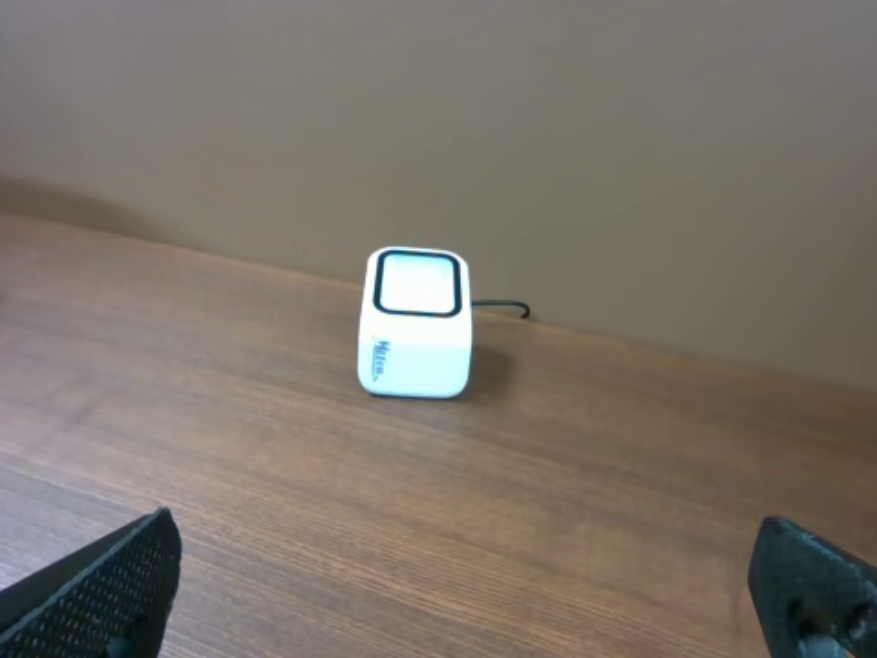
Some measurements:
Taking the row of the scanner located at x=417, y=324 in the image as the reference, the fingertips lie below it.
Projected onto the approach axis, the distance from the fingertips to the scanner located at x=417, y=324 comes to 35 cm.
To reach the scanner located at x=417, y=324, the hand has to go left.
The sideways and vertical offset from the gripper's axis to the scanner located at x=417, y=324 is 4 cm to the left and 12 cm down.
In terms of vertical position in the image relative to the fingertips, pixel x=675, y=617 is further down.
